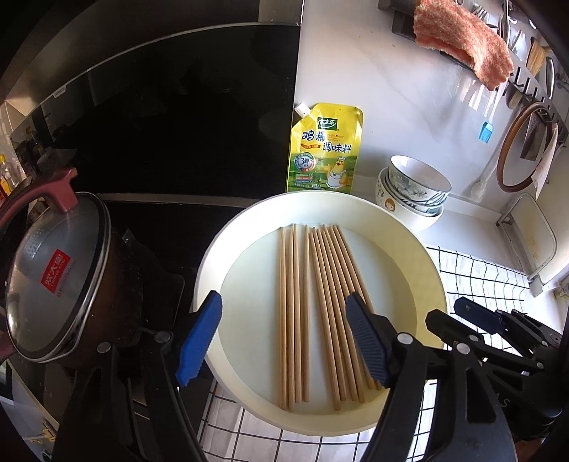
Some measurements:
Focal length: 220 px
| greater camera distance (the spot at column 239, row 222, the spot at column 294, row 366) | The spot at column 239, row 222 |
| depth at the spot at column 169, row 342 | 2.8 inches |
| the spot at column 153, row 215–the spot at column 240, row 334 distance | 10.6 inches |
